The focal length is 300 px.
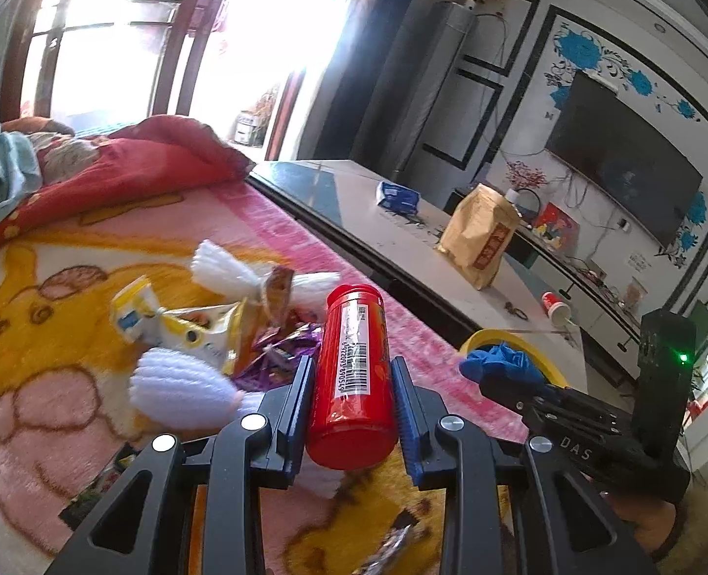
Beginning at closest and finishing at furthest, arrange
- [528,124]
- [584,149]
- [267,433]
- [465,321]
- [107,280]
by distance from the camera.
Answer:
[267,433], [107,280], [465,321], [584,149], [528,124]

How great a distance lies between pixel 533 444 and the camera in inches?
2.45

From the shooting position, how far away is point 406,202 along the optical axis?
1.036 metres

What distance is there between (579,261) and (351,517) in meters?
2.352

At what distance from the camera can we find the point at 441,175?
89.08 inches

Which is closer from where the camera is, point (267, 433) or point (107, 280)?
point (267, 433)

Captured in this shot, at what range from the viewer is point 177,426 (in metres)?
0.146

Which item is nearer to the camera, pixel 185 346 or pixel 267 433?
pixel 267 433

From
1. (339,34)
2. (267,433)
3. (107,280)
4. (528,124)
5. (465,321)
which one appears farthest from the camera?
(528,124)

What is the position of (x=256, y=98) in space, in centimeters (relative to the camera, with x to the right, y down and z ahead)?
(-91.8, -178.7, 232.9)

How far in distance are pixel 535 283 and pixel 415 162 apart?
65.34 inches

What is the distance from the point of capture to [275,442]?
0.071m

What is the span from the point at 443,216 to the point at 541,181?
1245 millimetres

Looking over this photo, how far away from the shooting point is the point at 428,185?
2356 millimetres

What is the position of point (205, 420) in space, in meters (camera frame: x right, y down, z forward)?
(-0.088, 0.078, 0.151)

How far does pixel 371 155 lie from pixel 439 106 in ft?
2.348

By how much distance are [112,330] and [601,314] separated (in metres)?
2.255

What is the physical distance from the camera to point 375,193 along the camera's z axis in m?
1.137

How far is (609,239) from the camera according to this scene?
159.3 cm

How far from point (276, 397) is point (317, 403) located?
14 mm

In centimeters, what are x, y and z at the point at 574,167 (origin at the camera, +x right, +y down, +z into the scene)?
(155.6, -85.7, 157.7)

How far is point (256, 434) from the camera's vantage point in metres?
0.070
